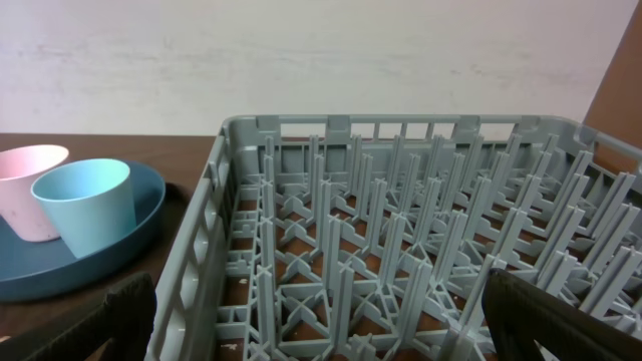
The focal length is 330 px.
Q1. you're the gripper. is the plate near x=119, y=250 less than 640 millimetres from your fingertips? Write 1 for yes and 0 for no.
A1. 1

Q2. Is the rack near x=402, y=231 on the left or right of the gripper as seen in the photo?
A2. Right

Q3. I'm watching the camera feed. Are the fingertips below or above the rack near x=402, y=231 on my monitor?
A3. Below

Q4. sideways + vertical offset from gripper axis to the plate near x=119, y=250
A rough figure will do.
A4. Left 180 millimetres; down 108 millimetres

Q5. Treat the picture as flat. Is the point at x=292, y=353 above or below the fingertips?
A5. Below

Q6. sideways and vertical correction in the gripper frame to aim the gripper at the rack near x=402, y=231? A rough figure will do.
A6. Right 71 millimetres; down 84 millimetres

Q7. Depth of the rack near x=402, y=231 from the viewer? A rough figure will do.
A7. Roughly 277 millimetres

